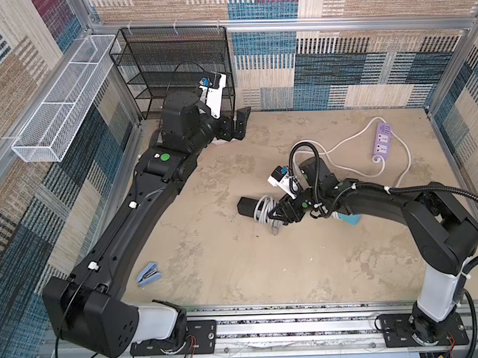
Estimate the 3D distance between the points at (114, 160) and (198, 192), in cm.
35.4
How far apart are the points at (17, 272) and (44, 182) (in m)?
0.21
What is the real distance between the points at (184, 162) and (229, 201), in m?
0.49
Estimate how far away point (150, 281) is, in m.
0.83
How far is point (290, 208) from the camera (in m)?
0.80
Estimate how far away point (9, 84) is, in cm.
66.8
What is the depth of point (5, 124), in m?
0.66
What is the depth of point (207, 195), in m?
1.01
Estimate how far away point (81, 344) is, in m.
0.42
